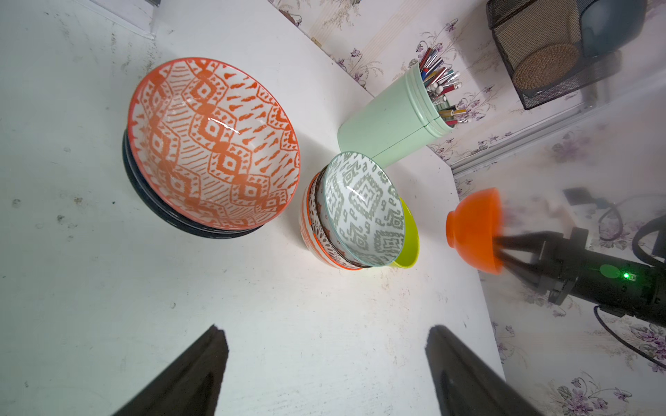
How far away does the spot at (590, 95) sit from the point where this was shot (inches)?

24.4

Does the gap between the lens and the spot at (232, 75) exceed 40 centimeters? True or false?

False.

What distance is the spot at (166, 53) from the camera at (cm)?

25.0

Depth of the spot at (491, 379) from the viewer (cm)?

6.6

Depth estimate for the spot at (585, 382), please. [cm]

54.2

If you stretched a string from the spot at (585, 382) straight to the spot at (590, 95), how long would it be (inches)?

26.5

